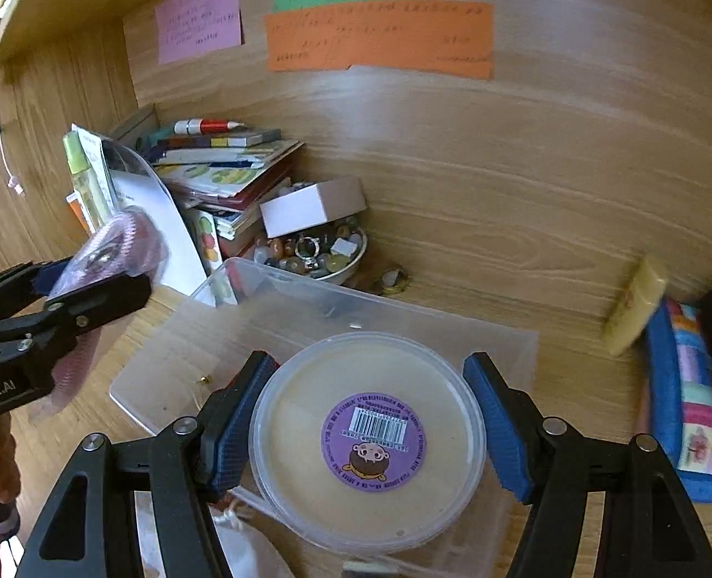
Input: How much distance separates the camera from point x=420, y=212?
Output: 31.6 centimetres.
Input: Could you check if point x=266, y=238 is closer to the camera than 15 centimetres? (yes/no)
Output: No.
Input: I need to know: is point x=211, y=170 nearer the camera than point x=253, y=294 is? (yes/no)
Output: Yes.
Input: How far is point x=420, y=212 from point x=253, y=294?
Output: 18.3 centimetres.
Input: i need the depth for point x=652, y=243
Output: 21.9 centimetres.
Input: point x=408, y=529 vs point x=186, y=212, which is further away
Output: Point x=186, y=212.
